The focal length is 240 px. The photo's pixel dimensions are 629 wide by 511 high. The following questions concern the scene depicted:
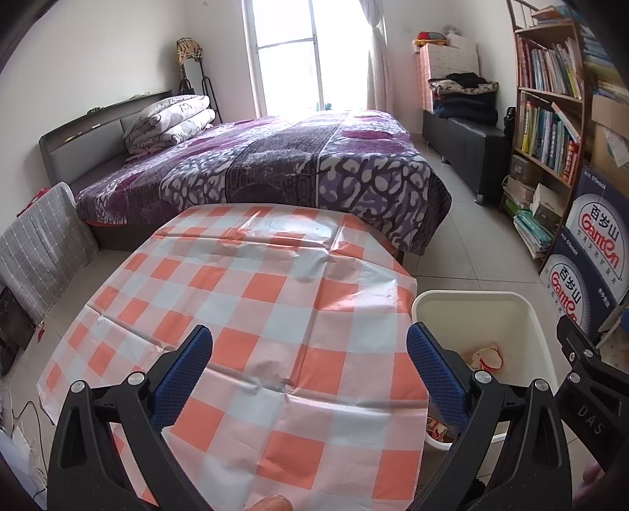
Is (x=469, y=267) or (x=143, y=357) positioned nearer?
(x=143, y=357)

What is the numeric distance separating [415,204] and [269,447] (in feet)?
1.734

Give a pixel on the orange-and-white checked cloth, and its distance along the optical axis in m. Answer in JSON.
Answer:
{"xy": [251, 298], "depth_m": 0.346}

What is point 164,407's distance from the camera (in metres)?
0.059

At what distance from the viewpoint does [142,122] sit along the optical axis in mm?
1209

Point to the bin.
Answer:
(527, 314)

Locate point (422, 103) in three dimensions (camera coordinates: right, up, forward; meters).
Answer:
(1.058, 1.477, 1.752)

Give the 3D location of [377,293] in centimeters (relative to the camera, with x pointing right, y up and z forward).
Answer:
(9.4, -4.5, 32.4)

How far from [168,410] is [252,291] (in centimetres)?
30.0

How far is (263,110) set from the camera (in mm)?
2327

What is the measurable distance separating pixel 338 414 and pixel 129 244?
3.896ft

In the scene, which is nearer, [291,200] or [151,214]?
[291,200]

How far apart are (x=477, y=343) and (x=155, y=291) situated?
596 mm

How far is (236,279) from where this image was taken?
0.384m

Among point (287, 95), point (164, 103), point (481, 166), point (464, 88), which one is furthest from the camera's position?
point (287, 95)

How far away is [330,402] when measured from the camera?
8.68 inches

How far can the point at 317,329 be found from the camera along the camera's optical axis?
0.295 metres

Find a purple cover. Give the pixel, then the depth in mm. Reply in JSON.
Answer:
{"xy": [274, 165], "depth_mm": 585}

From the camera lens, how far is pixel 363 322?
28.9cm

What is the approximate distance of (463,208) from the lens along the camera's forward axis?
39.61 inches
